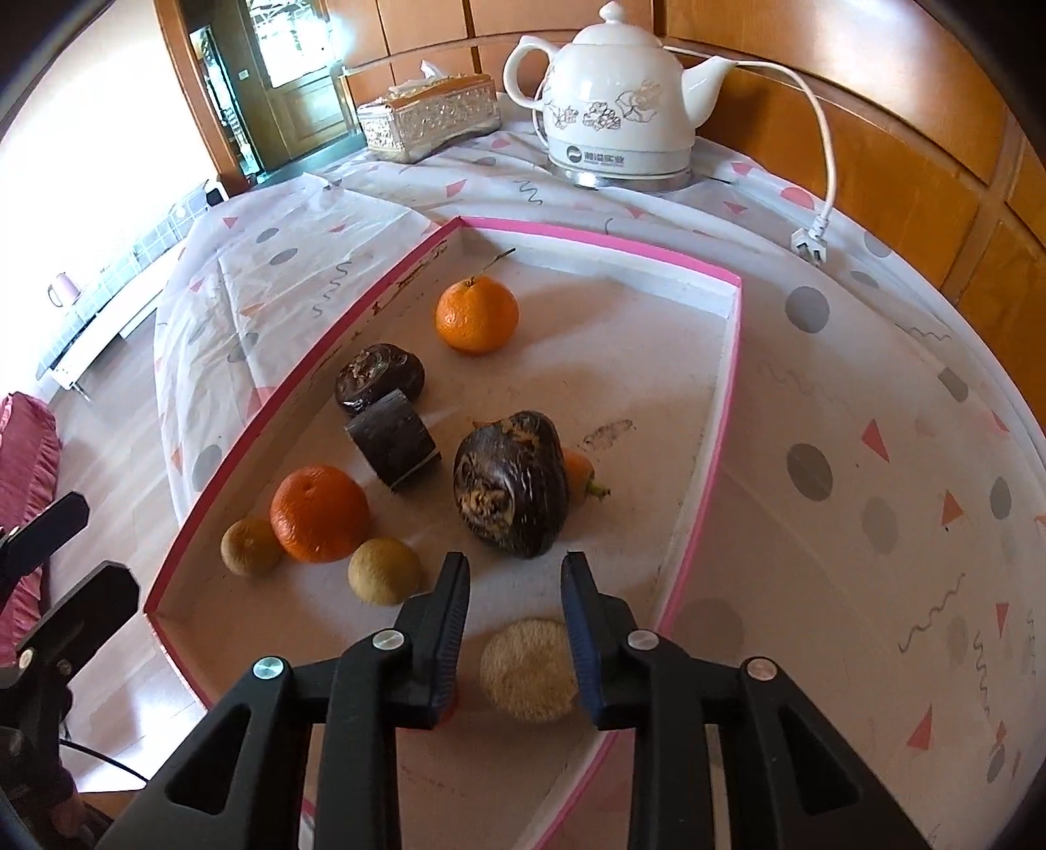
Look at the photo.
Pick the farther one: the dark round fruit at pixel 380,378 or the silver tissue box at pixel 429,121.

The silver tissue box

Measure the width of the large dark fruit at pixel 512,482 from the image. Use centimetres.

About 3.8 cm

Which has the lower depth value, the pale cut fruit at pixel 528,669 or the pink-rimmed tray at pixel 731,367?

The pale cut fruit

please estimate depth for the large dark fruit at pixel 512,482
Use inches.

About 4.8 in

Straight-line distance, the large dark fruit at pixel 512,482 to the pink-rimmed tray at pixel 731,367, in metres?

About 0.105 m

